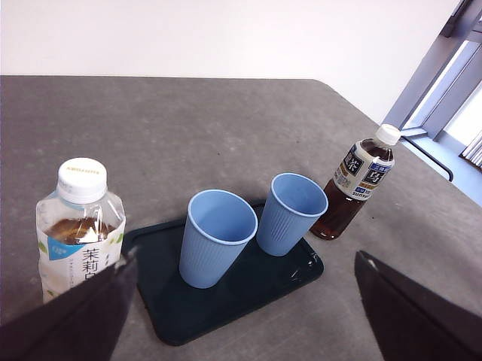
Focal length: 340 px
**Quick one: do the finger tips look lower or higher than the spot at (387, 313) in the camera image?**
The finger tips are higher in the camera image.

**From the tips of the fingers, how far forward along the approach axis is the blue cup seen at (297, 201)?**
Ignoring sideways offset, the blue cup seen at (297, 201) is ahead of the fingertips along the gripper's axis by 362 millimeters.

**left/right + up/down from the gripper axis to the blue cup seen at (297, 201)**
To center the blue cup seen at (297, 201) on the tool axis, the gripper moves 74 millimeters to the right and 136 millimeters down.

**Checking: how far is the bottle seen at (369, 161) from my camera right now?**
The camera is separated from the bottle seen at (369, 161) by 478 millimeters.

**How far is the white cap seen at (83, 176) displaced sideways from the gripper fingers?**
The TCP must translate sideways to align with the white cap seen at (83, 176), by 112 millimeters to the left.

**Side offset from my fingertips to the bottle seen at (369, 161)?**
Lining my fingers up with the bottle seen at (369, 161) takes a sideways move of 170 millimeters to the right.

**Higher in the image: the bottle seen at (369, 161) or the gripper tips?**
The bottle seen at (369, 161) is higher in the image.

